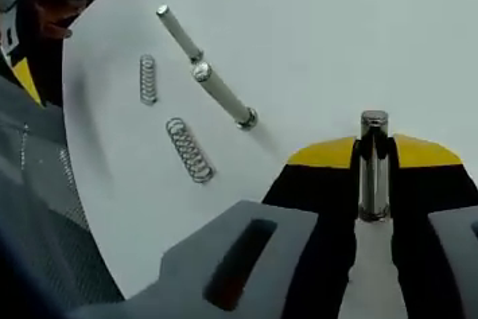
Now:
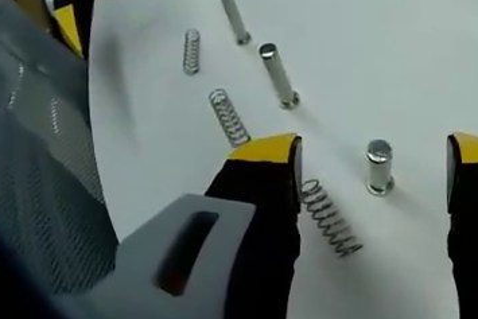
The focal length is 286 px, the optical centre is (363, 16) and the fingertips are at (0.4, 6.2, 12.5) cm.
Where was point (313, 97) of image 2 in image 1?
[270, 111]
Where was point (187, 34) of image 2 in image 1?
[142, 61]
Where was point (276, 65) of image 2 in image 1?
[219, 85]
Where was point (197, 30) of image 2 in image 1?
[150, 55]
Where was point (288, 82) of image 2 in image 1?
[238, 101]
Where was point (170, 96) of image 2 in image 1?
[133, 131]
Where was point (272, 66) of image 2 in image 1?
[215, 87]
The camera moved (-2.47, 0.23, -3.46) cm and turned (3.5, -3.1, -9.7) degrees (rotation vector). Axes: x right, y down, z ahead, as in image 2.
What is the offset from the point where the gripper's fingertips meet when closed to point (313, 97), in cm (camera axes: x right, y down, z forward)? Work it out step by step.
Match in image 1: (270, 111)
Lens distortion: too large to triangulate
Estimated depth: about 21.0 cm
Right of the camera: about -3.9 cm
Down from the camera: about 6.2 cm
From the fingertips = (right, down, depth) - fingertips = (-3.9, 6.2, 21.0) - (0.4, 6.2, 12.5) = (-4.3, 0.0, 8.5) cm
Between the fingers? no
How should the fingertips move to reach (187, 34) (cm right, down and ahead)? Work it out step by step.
Match in image 1: (142, 61)
Lens distortion: too large to triangulate
Estimated depth: about 25.8 cm
Right of the camera: about -18.4 cm
Down from the camera: about 1.9 cm
From the fingertips = (right, down, depth) - fingertips = (-18.4, 1.9, 25.8) - (0.4, 6.2, 12.5) = (-18.8, -4.3, 13.3) cm
Between the fingers? no
